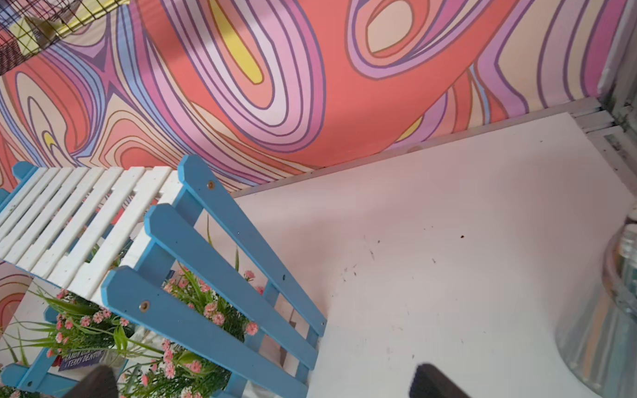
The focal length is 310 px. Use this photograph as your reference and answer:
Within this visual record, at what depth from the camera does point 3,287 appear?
0.647m

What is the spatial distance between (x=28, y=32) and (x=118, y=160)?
394 millimetres

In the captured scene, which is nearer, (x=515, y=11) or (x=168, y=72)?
(x=515, y=11)

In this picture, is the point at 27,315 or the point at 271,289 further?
the point at 27,315

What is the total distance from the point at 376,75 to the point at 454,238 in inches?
9.46

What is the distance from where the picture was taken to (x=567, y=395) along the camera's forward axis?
1.026ft

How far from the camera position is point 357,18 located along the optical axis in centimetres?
42.8

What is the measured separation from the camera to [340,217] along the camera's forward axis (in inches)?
19.80

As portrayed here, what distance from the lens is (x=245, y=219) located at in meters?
0.235

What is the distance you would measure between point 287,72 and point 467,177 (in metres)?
0.294

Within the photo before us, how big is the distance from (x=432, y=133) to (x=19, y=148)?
0.807 metres

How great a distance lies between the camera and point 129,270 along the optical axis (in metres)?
0.153

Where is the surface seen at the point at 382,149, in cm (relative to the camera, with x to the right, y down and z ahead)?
(10.5, -8.0, 57.1)

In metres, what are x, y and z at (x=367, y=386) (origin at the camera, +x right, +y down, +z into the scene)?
(0.051, 0.194, 0.354)

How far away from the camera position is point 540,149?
0.468m

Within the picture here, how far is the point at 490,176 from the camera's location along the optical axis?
467mm

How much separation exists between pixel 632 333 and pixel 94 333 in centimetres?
46.9

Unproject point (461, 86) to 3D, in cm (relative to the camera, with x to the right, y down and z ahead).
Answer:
(20.1, -15.3, 49.7)

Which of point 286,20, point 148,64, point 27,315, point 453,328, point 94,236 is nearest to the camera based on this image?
point 94,236

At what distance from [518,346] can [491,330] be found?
2.4cm

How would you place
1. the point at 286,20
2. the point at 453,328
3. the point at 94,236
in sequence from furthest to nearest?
1. the point at 286,20
2. the point at 453,328
3. the point at 94,236

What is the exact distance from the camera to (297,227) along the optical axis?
0.515 meters

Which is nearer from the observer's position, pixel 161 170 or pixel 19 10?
pixel 161 170
